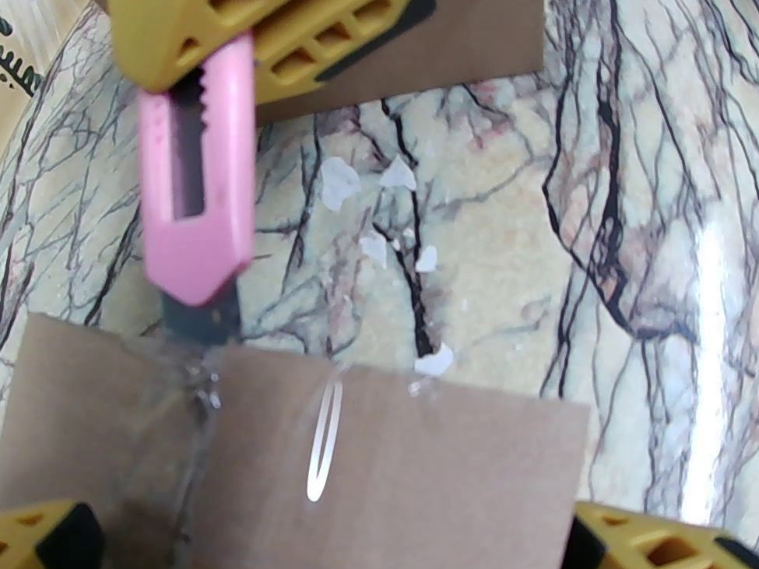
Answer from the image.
To keep the pink cutter in view, which half of the photo should you cover, the left or right?
right
Would you need to subtract from the pink cutter's x-coordinate to reach the centre's x?
no
